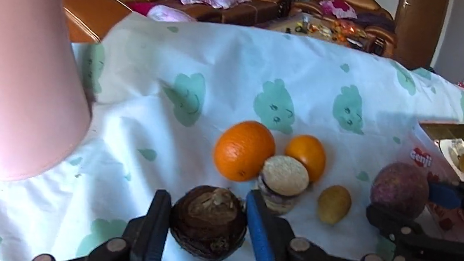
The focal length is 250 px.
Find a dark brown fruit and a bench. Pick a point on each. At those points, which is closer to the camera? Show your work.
Dark brown fruit: pixel (209, 229), depth ≈ 10.8 cm
Bench: pixel (29, 222), depth ≈ 14.2 cm
Compare the depths: 10.8 < 14.2
Closer to the camera: dark brown fruit
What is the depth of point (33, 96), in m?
0.16
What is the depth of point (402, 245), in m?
0.10
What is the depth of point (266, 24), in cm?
179.7
